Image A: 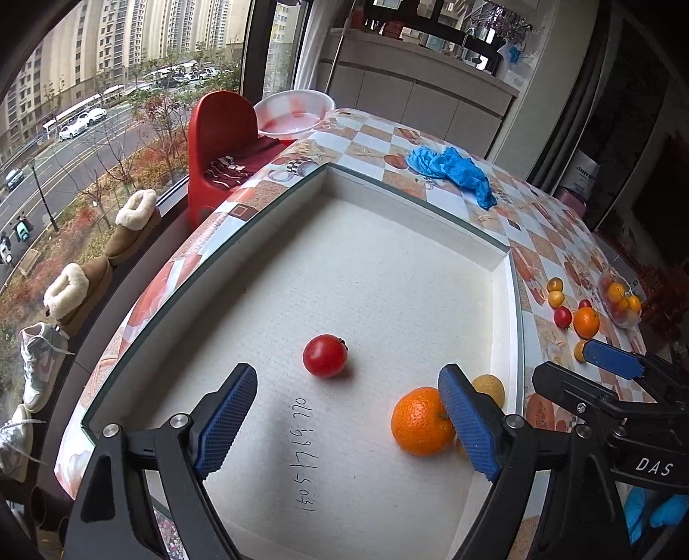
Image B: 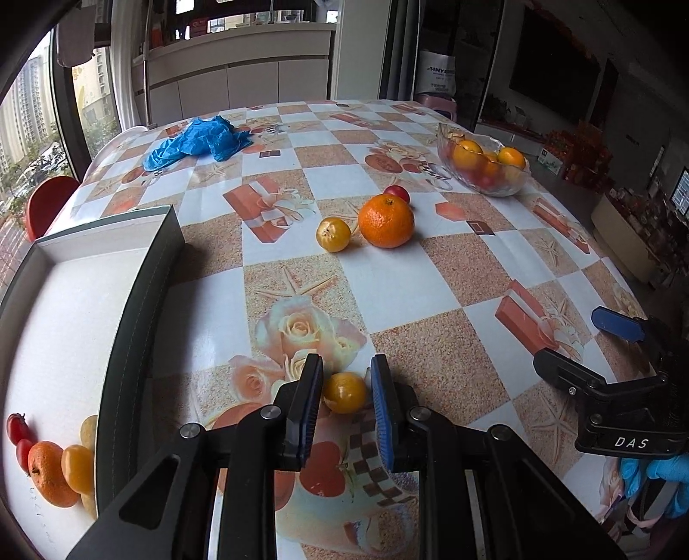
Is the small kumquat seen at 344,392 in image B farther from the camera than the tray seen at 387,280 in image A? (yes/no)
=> no
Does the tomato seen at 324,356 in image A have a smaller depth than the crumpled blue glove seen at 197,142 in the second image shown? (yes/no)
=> yes
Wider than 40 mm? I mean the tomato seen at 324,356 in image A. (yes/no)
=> no
